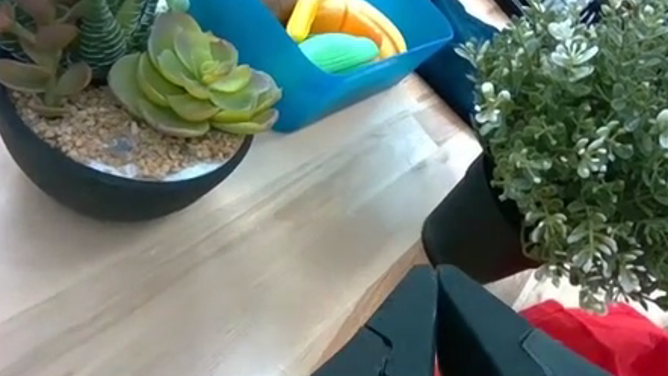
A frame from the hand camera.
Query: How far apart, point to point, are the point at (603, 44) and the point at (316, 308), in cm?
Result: They're about 20.1 cm apart.
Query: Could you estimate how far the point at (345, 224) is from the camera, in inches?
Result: Roughly 12.4 in.
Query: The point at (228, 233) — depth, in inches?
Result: Approximately 10.6 in.
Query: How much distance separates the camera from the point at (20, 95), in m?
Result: The depth is 0.193 m.
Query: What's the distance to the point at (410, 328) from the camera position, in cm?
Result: Maybe 7.2 cm.
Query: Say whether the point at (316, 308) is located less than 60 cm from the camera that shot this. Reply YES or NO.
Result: YES
